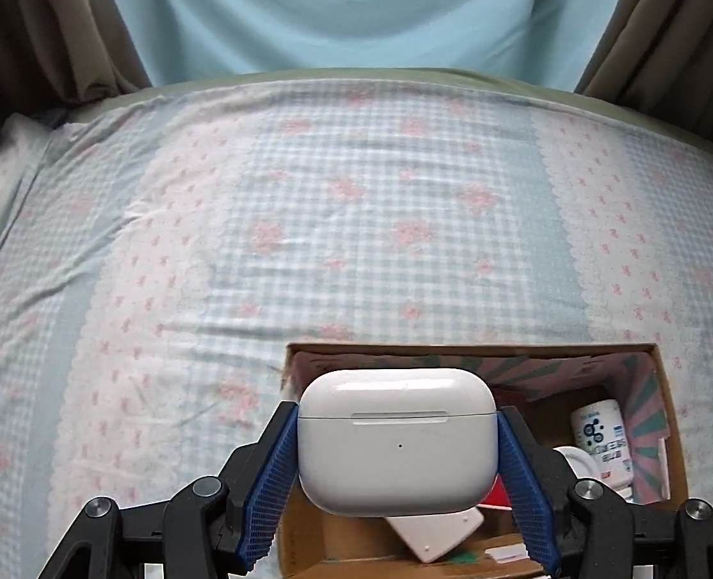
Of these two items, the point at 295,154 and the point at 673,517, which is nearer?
the point at 673,517

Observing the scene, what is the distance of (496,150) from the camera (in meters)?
0.58

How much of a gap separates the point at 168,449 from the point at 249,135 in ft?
1.65

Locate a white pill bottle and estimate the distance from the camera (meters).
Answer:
(598, 433), 0.305 meters

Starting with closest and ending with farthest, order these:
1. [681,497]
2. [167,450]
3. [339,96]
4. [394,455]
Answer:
[394,455] < [681,497] < [167,450] < [339,96]

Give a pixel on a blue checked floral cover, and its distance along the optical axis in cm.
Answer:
[335,209], 52.7 cm

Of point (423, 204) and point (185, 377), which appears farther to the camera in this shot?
point (423, 204)

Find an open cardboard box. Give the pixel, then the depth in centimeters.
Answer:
(335, 568), 25.6 centimeters

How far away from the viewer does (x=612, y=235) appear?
0.49 m

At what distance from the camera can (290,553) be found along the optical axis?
23.8 centimetres

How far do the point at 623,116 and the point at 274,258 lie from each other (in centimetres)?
74.2

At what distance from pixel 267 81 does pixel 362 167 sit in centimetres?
29.8

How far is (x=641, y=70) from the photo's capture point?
0.56 meters

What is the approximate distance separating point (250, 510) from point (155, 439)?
38.3 centimetres

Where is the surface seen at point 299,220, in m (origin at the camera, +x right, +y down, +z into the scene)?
(-0.078, -0.093, 0.520)

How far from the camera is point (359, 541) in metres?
0.30

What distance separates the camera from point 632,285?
44.2 cm

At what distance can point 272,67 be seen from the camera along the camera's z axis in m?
0.83

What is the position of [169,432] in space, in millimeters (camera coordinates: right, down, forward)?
(-209, 151, 376)

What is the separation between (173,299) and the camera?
0.47 meters
